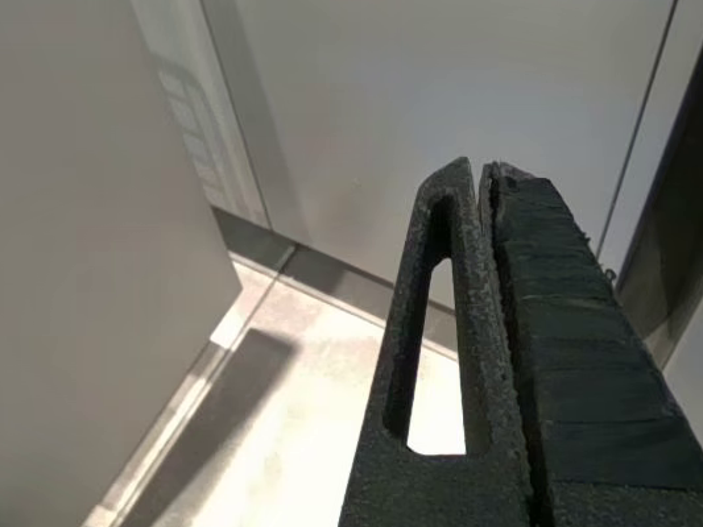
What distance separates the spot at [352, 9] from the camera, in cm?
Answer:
~50.4 centimetres.
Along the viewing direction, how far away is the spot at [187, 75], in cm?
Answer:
~67.5 centimetres.
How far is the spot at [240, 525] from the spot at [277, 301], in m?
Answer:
~0.225 metres.
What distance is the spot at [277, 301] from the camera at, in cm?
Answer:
~89.0 centimetres.
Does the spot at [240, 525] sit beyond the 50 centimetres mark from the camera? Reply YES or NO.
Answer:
YES.
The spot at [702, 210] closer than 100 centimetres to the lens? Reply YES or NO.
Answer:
YES.
